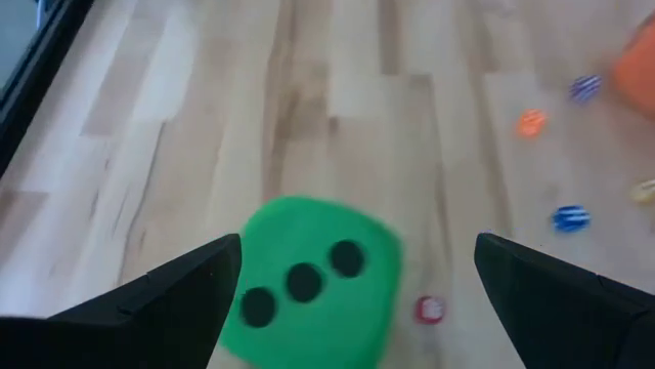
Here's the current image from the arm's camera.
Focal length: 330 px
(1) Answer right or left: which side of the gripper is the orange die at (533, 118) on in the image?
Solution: right
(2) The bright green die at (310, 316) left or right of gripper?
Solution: left
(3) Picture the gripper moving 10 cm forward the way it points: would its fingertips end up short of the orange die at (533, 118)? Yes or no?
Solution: yes
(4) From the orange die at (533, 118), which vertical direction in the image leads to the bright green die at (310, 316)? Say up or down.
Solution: down
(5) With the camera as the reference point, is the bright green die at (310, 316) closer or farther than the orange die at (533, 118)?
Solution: closer
